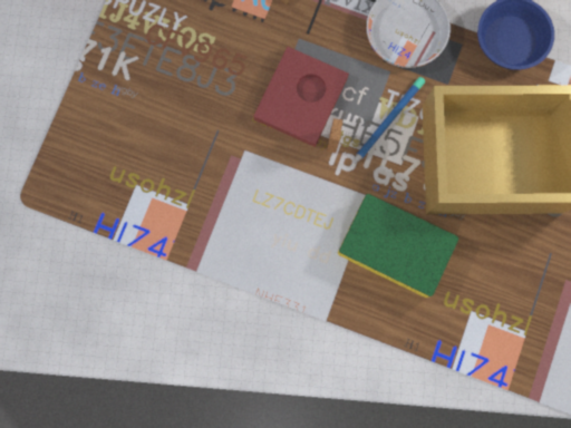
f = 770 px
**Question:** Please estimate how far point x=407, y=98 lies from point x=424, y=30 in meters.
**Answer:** 0.078

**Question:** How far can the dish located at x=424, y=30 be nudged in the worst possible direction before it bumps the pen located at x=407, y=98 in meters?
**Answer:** 0.011

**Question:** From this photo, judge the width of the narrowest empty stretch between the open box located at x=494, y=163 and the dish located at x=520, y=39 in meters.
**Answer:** 0.030

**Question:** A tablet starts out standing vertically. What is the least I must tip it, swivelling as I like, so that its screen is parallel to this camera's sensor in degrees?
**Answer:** 80

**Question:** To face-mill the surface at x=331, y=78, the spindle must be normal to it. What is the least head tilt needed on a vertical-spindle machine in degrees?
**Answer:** 1

